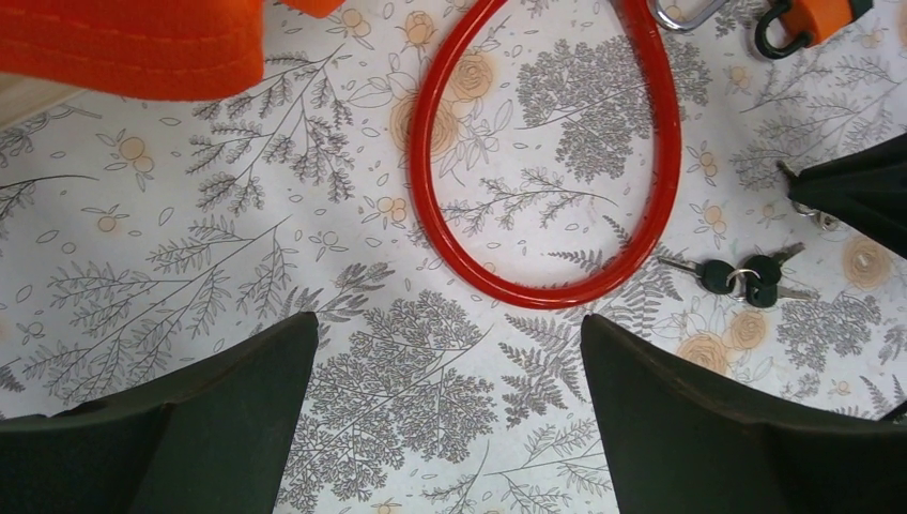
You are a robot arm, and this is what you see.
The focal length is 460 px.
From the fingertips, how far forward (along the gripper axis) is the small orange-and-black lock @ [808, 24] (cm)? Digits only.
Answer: 22.5
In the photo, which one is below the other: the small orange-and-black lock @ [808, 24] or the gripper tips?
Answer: The gripper tips
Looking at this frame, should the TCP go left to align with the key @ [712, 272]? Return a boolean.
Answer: False
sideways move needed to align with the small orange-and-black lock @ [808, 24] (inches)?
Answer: right: 9.0
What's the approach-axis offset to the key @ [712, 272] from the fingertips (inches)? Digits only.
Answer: 4.1
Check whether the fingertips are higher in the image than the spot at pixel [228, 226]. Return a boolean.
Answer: False
